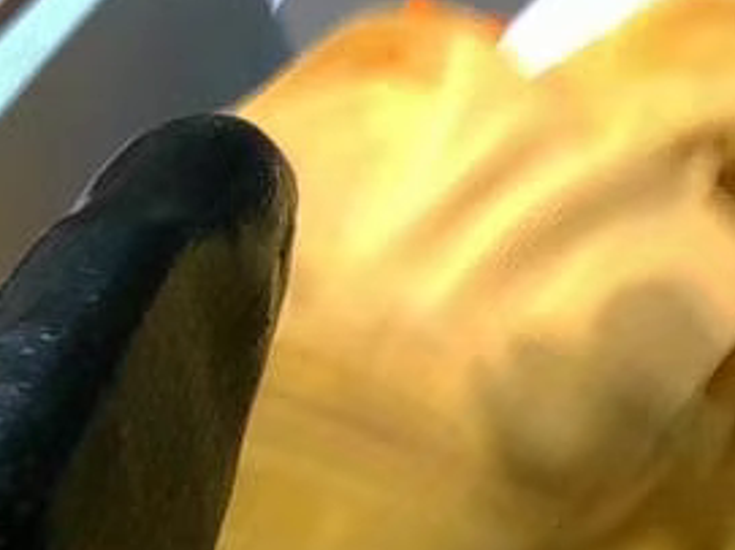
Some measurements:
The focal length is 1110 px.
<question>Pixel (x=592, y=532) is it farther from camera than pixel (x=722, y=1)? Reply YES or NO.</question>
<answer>NO</answer>
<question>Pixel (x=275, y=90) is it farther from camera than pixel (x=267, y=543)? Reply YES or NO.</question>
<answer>YES</answer>
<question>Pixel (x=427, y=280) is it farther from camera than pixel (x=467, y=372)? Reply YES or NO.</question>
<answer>YES</answer>
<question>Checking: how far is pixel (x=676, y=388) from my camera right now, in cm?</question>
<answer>about 18.1 cm</answer>
